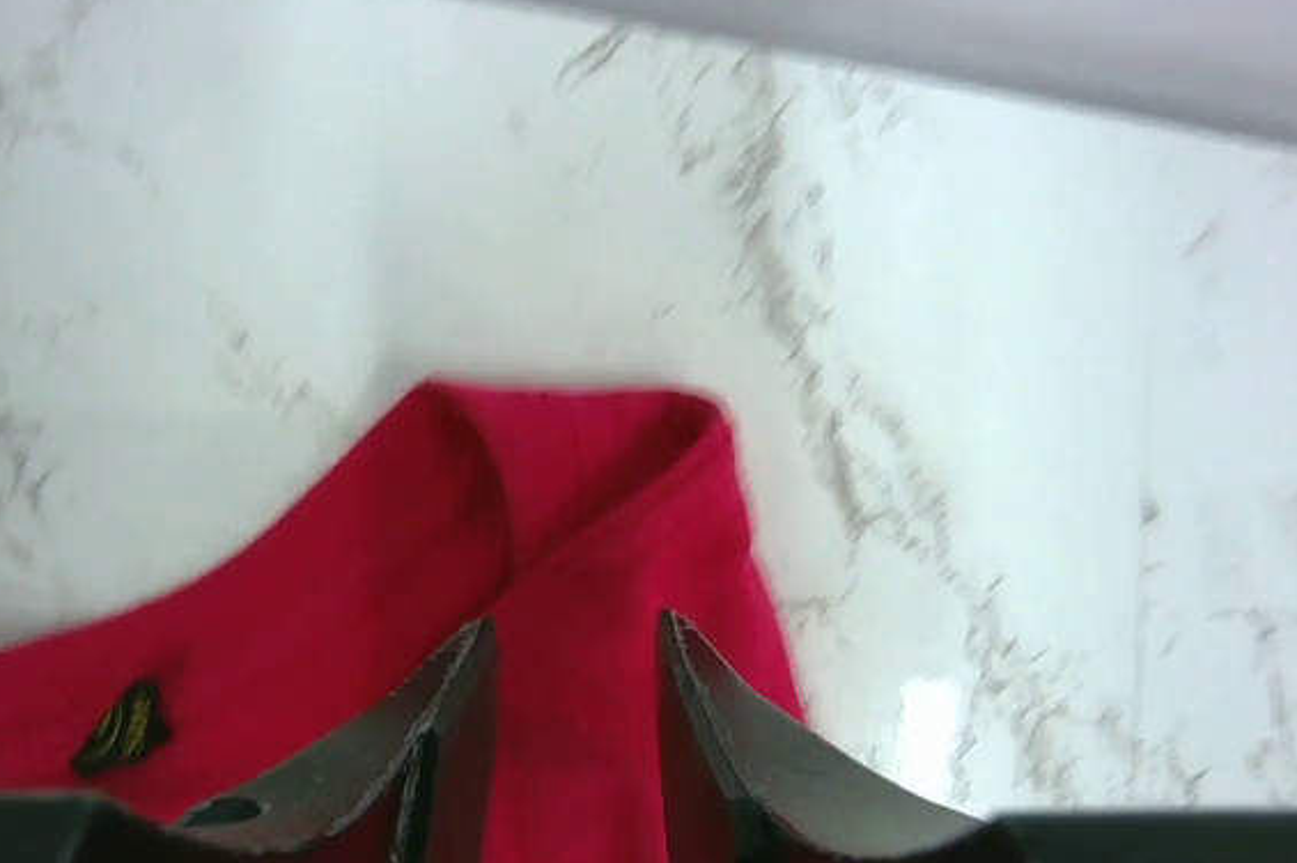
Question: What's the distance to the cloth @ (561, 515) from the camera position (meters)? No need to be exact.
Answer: 0.16 m.

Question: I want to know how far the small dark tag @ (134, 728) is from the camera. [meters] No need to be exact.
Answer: 0.15 m.

